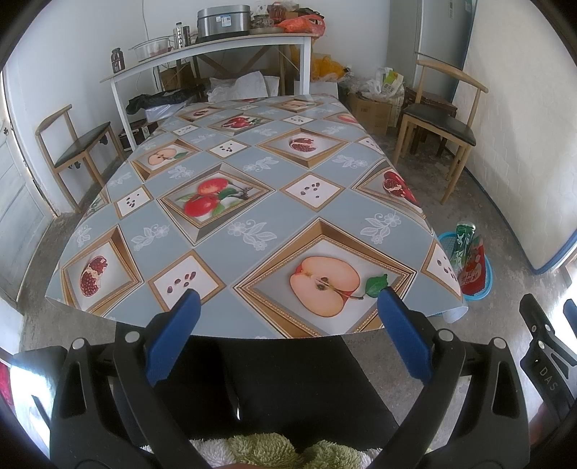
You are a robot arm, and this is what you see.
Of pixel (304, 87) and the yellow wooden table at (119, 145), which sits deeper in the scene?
No yellow wooden table in view, so I can't say.
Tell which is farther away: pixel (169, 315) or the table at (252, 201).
The table at (252, 201).
